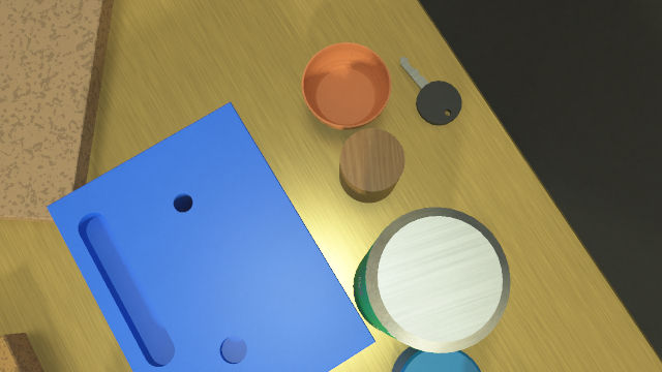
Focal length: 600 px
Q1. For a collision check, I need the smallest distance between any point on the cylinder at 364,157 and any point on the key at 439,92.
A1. 3.1 cm

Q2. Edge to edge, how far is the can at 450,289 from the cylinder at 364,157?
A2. 2.5 cm

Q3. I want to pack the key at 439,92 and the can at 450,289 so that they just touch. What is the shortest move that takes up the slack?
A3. 7.4 cm

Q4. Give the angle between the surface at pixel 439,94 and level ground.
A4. 0 deg

